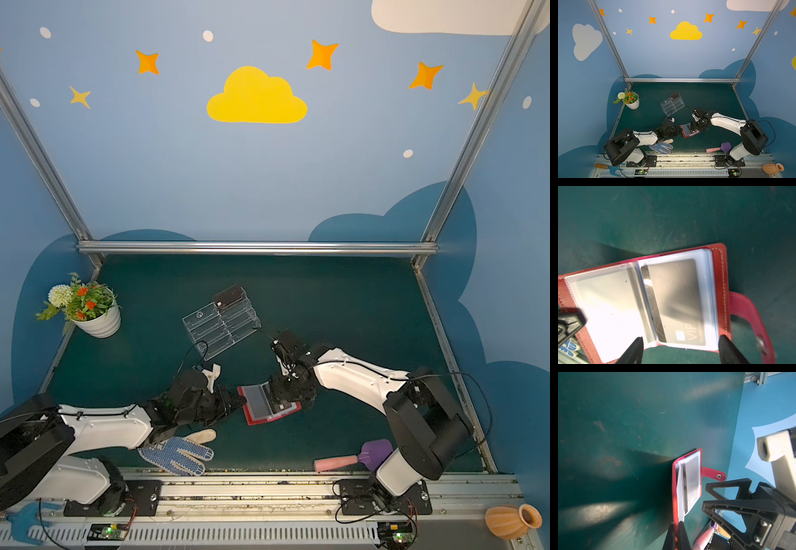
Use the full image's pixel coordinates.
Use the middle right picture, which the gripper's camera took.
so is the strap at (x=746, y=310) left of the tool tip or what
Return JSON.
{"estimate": false}
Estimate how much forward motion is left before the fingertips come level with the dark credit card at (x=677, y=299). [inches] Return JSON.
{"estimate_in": 0.9}
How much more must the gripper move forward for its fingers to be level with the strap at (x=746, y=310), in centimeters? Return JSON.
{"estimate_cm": 1.5}
